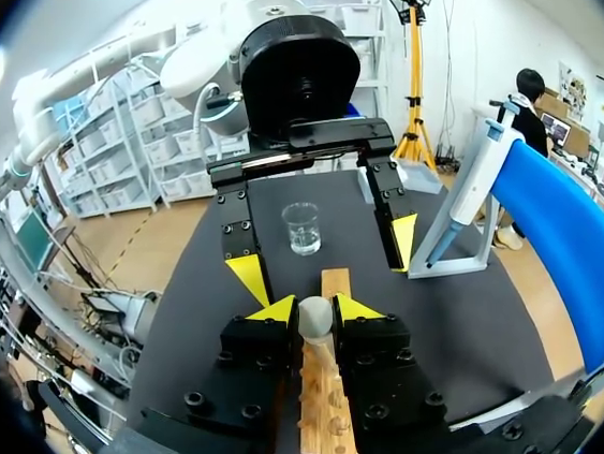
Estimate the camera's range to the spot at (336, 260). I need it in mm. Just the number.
414
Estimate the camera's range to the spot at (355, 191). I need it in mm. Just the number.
581
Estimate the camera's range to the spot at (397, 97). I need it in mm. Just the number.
1846
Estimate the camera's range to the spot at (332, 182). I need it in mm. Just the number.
632
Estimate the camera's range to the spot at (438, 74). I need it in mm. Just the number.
1599
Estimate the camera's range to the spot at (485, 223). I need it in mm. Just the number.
274
